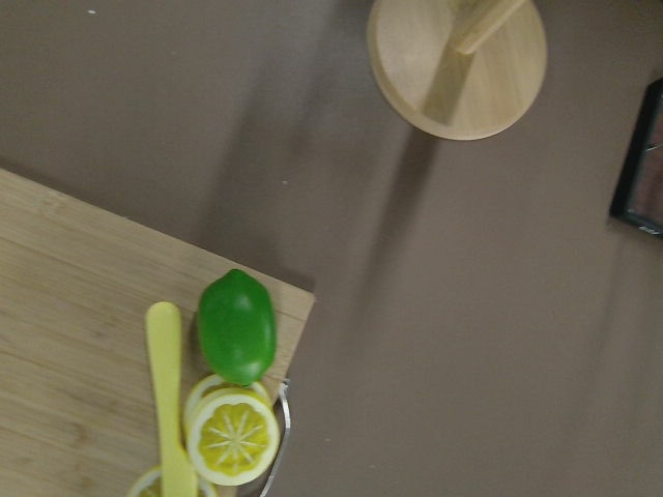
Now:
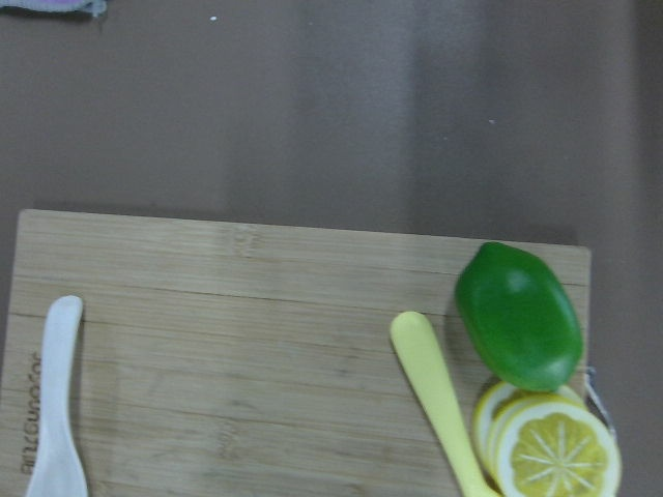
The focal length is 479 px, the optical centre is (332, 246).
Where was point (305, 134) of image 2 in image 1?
[137, 136]
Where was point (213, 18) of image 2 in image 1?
[92, 11]
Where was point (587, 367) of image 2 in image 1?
[285, 378]
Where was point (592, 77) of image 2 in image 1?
[361, 177]
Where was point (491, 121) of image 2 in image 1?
[283, 182]
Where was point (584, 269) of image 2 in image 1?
[305, 309]
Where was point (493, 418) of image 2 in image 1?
[201, 397]
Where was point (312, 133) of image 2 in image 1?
[143, 137]
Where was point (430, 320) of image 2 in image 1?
[182, 313]
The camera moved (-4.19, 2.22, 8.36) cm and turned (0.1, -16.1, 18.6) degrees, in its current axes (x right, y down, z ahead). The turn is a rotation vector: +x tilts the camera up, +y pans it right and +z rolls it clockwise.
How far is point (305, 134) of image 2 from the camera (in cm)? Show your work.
Match in image 1: (137, 136)
Lens distortion: small
Corrected for the turn = (137, 136) rotated by (-0.1, 16.1, -18.6) degrees = (257, 187)
Parallax in y = 187 - 134 = 53 px
Pixels from centre = 187 - 246 = -59 px
Depth = (focal length · move down - pixels from centre · move ahead) / parallax = (479 · 2.22 - (-59) · 8.36) / 53 = (1063.38 - (-493.24)) / 53 = 1556.62 / 53 = 29.4 cm
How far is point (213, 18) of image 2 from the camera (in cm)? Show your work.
Match in image 1: (92, 11)
Lens distortion: small
Corrected for the turn = (92, 11) rotated by (-0.1, 16.1, -18.6) degrees = (188, 96)
Parallax in y = 96 - 18 = 78 px
Pixels from centre = 96 - 246 = -150 px
Depth = (focal length · move down - pixels from centre · move ahead) / parallax = (479 · 2.22 - (-150) · 8.36) / 78 = (1063.38 - (-1254)) / 78 = 2317.38 / 78 = 29.7 cm
